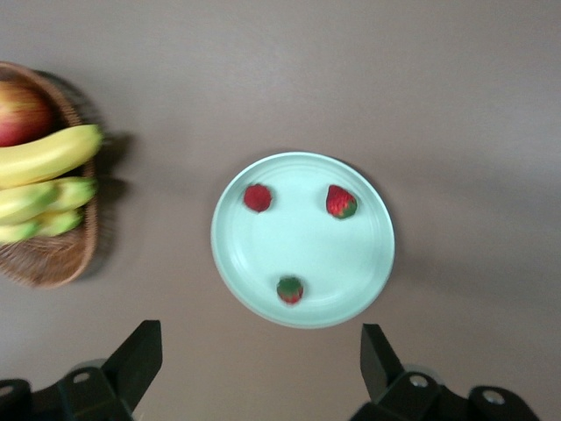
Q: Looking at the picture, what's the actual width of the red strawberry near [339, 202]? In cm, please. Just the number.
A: 3.1
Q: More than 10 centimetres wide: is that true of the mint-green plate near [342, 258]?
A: yes
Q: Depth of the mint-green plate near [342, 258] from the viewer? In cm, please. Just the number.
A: 38.3
